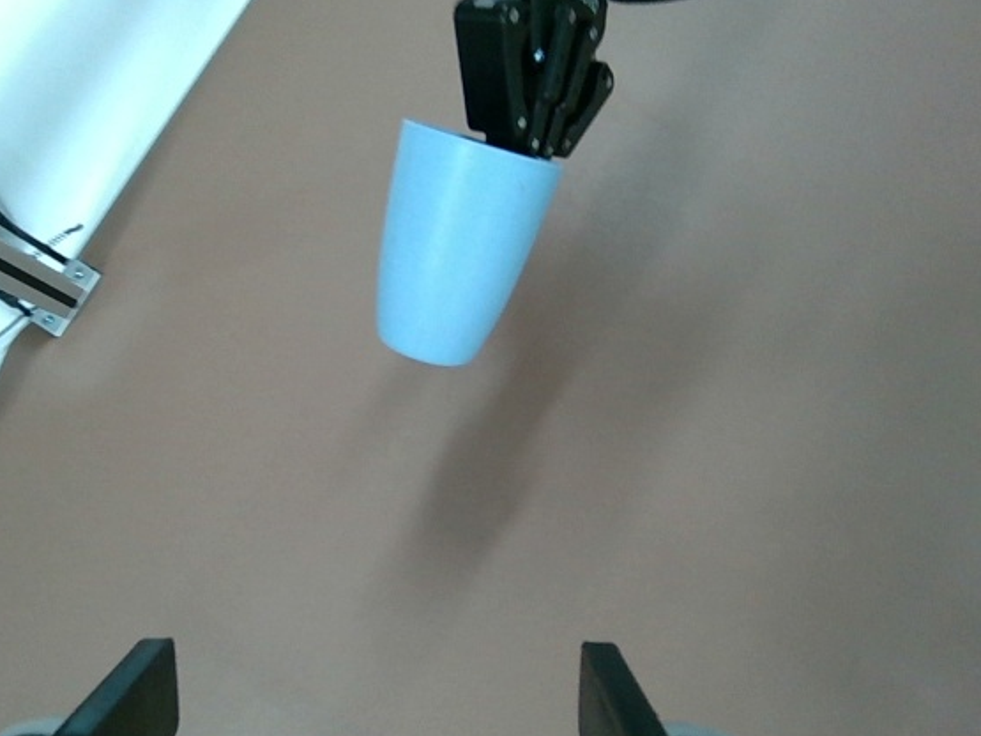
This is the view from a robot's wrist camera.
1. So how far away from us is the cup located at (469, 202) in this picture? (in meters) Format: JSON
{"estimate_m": 0.313}
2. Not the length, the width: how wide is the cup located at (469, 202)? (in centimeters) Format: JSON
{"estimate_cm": 7.2}
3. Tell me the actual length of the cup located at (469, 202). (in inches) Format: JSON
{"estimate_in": 4.2}
